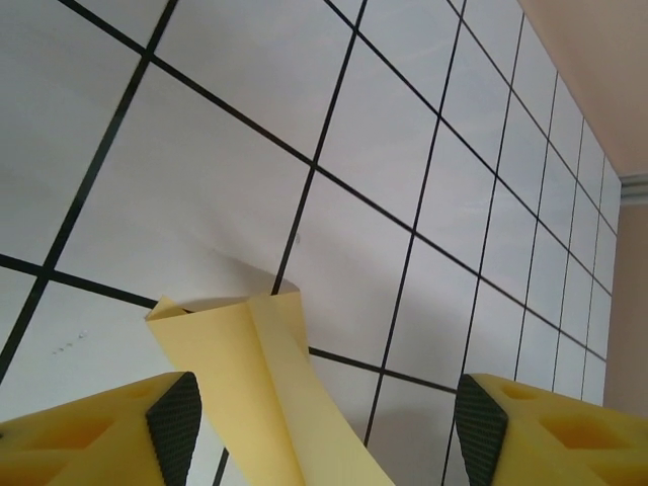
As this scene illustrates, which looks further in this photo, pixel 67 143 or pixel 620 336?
pixel 620 336

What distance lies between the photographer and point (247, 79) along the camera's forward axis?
0.20 m

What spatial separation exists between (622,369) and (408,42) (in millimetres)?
603

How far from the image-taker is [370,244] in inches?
10.26

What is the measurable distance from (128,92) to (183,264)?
7.7 centimetres

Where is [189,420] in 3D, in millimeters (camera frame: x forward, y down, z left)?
(90, 39, 30)

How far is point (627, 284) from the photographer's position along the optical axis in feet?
2.12

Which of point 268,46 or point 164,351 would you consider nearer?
point 164,351

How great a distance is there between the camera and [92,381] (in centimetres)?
15.6

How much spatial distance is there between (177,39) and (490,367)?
348 millimetres

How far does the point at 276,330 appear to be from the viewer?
7.50 inches

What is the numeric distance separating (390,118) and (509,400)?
23.4cm

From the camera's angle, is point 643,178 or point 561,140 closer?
point 561,140

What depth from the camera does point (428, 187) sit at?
0.30m

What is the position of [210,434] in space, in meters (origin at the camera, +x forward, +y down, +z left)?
(0.187, 0.089, 0.053)

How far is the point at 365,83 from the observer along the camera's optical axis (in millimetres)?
261

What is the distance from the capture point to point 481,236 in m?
0.35

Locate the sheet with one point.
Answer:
(268, 395)
